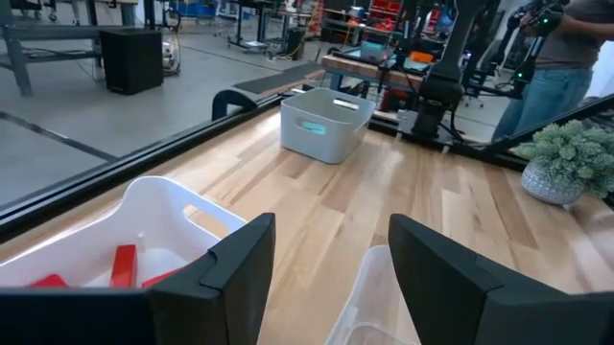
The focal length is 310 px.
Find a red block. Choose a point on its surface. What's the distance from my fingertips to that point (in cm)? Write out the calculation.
Where the fingertips would meet: pixel (338, 229), depth ≈ 11.0 cm
Red block: pixel (125, 264), depth ≈ 25.7 cm
Ahead = object depth − fingertip depth = 25.7 − 11.0 = 14.7 cm
Right of the fingertips ≈ -16.4 cm
Down from the fingertips ≈ 5.5 cm
Total distance = √(ahead² + right² + down²) = √(14.7² + (-16.4)² + 5.5²) = 22.7 cm
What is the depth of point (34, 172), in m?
1.805
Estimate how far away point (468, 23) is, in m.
0.590
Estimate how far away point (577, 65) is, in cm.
168.0
